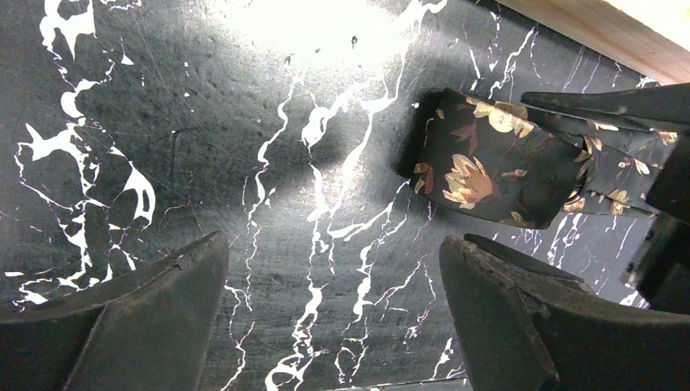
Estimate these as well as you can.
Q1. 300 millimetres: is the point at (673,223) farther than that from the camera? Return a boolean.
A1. False

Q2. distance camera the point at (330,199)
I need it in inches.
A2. 7.7 inches.

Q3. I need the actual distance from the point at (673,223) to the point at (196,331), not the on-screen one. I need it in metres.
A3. 0.226 metres.

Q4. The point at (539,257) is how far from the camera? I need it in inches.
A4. 11.1 inches.

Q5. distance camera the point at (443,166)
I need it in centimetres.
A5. 17.5 centimetres.

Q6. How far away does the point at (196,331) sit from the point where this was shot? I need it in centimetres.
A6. 11.6 centimetres.

